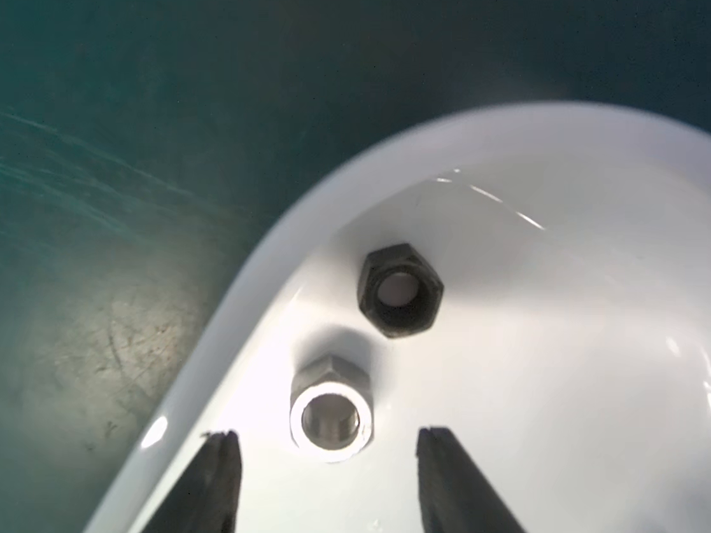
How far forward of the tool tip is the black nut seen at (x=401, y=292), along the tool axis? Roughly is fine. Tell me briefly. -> Approx. 4 centimetres.
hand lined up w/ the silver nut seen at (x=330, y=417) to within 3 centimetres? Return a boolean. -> true
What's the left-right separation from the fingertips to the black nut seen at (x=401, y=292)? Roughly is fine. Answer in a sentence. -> My estimate is 2 centimetres to the right.
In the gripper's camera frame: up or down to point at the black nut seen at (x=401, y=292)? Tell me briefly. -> Needs to go up.
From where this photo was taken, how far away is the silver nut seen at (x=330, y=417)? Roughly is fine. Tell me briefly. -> Looks like 12 centimetres.
